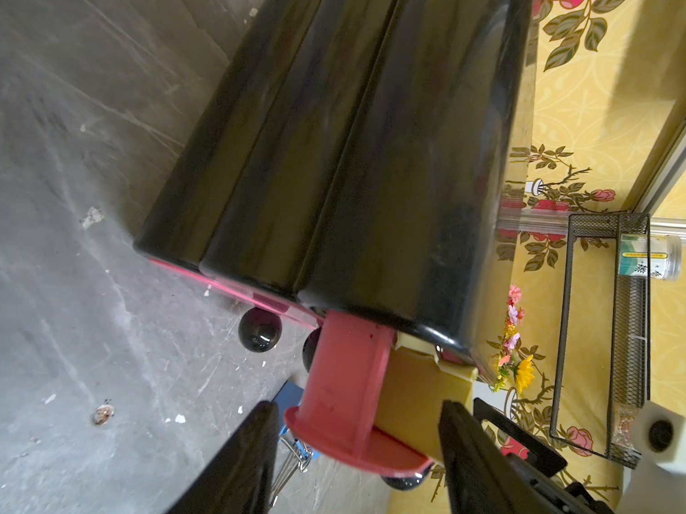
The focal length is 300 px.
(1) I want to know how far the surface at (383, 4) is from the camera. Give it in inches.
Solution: 6.0 inches
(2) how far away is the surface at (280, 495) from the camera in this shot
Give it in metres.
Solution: 0.331 metres
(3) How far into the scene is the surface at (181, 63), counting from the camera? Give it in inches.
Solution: 7.4 inches
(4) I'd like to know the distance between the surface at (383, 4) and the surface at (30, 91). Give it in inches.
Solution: 6.7 inches
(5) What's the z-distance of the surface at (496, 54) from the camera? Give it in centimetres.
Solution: 11.6 centimetres
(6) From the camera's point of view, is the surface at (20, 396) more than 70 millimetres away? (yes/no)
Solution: yes
